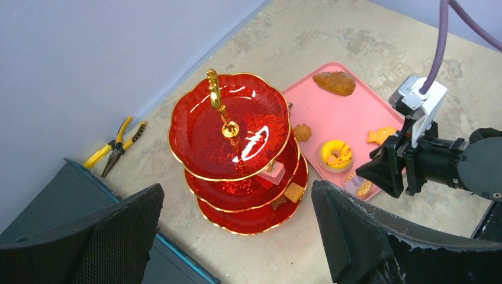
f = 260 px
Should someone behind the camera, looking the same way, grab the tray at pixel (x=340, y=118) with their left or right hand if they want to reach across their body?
left

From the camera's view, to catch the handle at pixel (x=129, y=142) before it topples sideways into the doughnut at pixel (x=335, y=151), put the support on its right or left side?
right

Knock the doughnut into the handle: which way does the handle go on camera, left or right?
left

